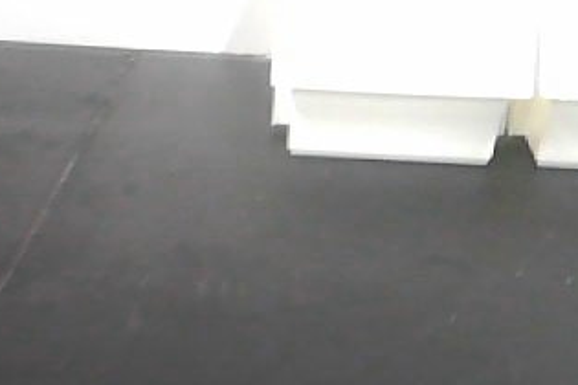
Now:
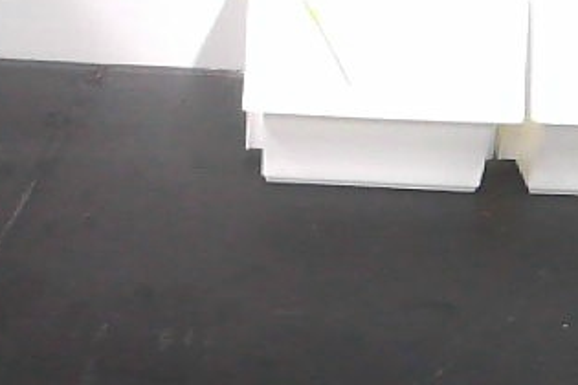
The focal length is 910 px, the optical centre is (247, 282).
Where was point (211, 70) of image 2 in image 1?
[239, 55]
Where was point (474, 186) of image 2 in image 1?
[486, 159]
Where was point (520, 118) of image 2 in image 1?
[530, 94]
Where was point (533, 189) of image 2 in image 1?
[541, 163]
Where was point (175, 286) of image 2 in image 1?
[210, 244]
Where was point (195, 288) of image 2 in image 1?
[228, 246]
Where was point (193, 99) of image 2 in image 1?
[223, 81]
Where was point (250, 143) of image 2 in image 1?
[277, 120]
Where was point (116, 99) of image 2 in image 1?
[151, 81]
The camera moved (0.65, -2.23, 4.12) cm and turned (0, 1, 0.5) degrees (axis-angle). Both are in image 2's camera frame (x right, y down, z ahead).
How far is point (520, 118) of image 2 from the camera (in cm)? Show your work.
Same point in image 1: (530, 94)
Lens distortion: small
Corrected for the turn = (530, 94) rotated by (0, -1, -0.5) degrees = (511, 93)
Disparity in y = 93 − 118 = -25 px
Pixels from centre = 93 − 282 = -189 px
Depth = (focal length × move down − pixels from centre × move ahead) / disparity = (910 × (-2.23) − (-189) × 4.12) / (-25) = (-2029.3 − (-778.68)) / (-25) = -1250.62 / (-25) = 50.0 cm
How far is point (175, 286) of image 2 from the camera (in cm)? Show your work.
Same point in image 1: (210, 244)
Lens distortion: small
Corrected for the turn = (210, 244) rotated by (0, -1, -0.5) degrees = (194, 244)
Disparity in y = 244 − 286 = -42 px
Pixels from centre = 244 − 282 = -38 px
Depth = (focal length × move down − pixels from centre × move ahead) / disparity = (910 × (-2.23) − (-38) × 4.12) / (-42) = (-2029.3 − (-156.56)) / (-42) = -1872.74 / (-42) = 44.6 cm
